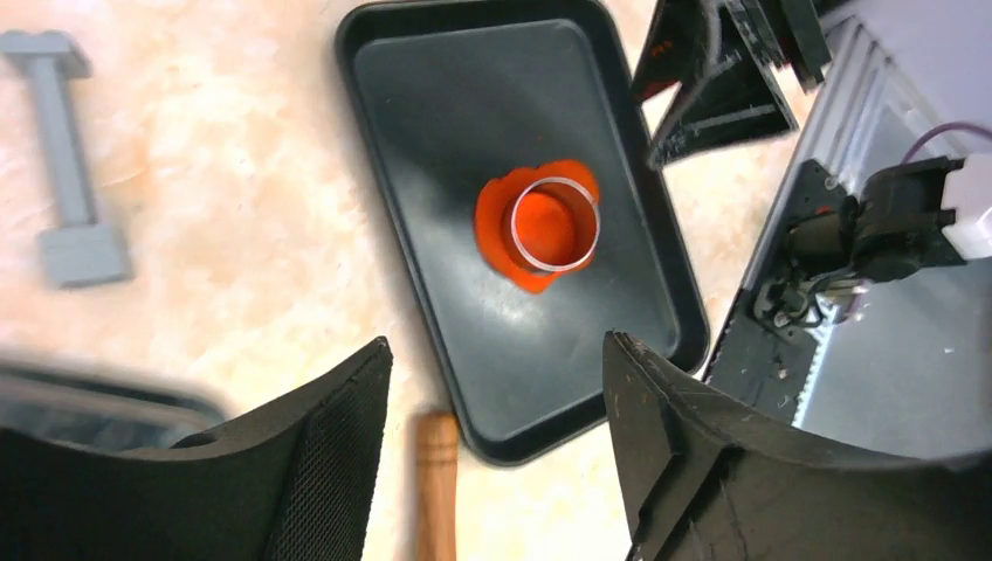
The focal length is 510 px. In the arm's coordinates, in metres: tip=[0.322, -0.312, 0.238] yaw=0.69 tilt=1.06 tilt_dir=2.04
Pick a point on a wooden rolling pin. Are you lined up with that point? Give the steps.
Wooden rolling pin: pixel (435, 426)
Going straight down, the gripper lands at: (388, 351)
Offset right in the image ≈ 0.030 m
Offset up in the image ≈ -0.050 m
Image right, in the arm's axes = (cos(yaw), sin(yaw)) = (cos(0.69), sin(0.69)) = (0.771, 0.637)
Image up, in the arm's axes = (-sin(yaw), cos(yaw)) = (-0.637, 0.771)
Move = offset right × image right + offset up × image up = 0.030 × (0.771, 0.637) + (-0.050) × (-0.637, 0.771) = (0.055, -0.019) m
New position = tip + move = (0.322, -0.312) + (0.055, -0.019) = (0.377, -0.331) m
Distance to move = √(0.055² + (-0.019)²) = 0.058 m
Lined up (within 0.02 m)? 0.058 ≥ 0.02, so no
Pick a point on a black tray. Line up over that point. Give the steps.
Black tray: pixel (487, 81)
Going straight down, the gripper lands at: (388, 351)
Offset right in the image ≈ 0.069 m
Offset up in the image ≈ 0.215 m
Image right, in the arm's axes = (cos(yaw), sin(yaw)) = (cos(0.69), sin(0.69)) = (0.771, 0.637)
Image up, in the arm's axes = (-sin(yaw), cos(yaw)) = (-0.637, 0.771)
Move = offset right × image right + offset up × image up = 0.069 × (0.771, 0.637) + 0.215 × (-0.637, 0.771) = (-0.084, 0.210) m
New position = tip + move = (0.322, -0.312) + (-0.084, 0.210) = (0.238, -0.102) m
Distance to move = √((-0.084)² + 0.210²) = 0.226 m
Lined up already (within 0.02 m)? 0.226 ≥ 0.02, so no
